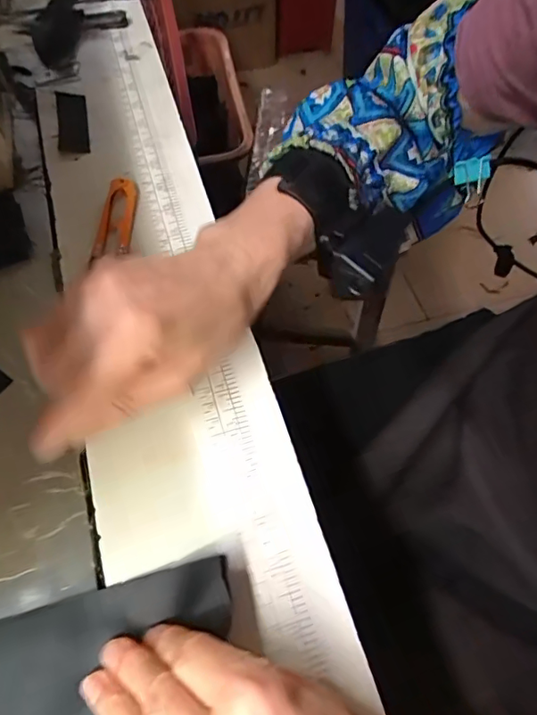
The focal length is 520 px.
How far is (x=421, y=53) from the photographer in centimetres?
31.8

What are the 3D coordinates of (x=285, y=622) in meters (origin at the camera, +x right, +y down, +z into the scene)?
(0.008, 0.124, 0.244)

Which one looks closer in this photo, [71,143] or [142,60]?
[71,143]

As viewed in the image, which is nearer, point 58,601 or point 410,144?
point 58,601

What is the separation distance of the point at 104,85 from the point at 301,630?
44.0 centimetres

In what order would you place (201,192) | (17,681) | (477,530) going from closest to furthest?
1. (17,681)
2. (201,192)
3. (477,530)

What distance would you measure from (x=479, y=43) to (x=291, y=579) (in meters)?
0.311

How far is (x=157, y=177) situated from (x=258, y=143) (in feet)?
1.540

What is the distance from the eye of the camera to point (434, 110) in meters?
0.329

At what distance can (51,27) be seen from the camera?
473mm

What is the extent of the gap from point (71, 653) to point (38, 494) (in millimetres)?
78

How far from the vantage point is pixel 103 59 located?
459 mm

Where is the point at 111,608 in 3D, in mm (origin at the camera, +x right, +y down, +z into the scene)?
(-73, 118, 244)

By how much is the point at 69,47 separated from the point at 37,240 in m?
0.223

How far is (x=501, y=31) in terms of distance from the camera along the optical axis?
0.941ft

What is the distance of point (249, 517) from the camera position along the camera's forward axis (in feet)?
0.878

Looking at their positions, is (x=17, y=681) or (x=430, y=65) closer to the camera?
(x=17, y=681)

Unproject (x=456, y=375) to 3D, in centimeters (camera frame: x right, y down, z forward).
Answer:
(16.6, 1.6, 45.8)

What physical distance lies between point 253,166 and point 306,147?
488mm

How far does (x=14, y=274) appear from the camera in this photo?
342mm

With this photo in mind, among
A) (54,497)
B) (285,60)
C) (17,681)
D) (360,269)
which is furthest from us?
(285,60)

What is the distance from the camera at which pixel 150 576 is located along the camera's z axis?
24.9 centimetres

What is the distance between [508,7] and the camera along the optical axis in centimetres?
28.1
